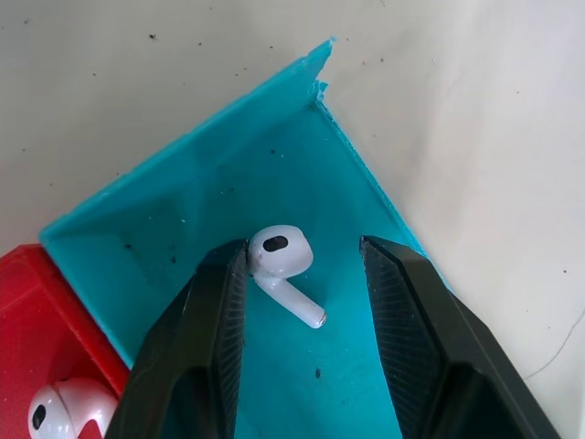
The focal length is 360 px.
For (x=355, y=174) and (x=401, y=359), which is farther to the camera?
(x=355, y=174)

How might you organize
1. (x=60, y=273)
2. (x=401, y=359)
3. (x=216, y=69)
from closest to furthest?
(x=401, y=359), (x=60, y=273), (x=216, y=69)

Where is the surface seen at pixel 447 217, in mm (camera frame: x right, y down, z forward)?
(58, -1, 131)

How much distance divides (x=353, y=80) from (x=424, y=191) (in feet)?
0.15

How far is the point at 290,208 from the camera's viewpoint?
0.394 ft

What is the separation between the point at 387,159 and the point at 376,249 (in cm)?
5.1

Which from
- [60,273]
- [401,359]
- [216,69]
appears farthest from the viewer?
[216,69]

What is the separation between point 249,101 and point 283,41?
2.01 inches

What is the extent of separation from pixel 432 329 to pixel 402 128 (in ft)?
0.29

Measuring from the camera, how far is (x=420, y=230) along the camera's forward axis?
129 millimetres

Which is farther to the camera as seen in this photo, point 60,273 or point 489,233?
point 489,233

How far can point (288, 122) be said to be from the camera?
0.402 feet

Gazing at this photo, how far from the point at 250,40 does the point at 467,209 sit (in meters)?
0.10

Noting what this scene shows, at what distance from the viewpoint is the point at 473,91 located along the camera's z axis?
0.444 ft

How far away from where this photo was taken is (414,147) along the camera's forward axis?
0.13 m

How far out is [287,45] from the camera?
4.99 inches

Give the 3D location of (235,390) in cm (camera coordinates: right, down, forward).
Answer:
(-1.0, 3.4, 7.1)

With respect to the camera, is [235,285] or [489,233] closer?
[235,285]

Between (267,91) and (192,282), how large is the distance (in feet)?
0.16

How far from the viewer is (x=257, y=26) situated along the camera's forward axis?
0.13 m

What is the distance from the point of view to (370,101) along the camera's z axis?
129mm

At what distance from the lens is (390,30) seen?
0.433ft

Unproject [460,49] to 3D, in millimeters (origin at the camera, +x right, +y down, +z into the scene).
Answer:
(65, -64, 135)
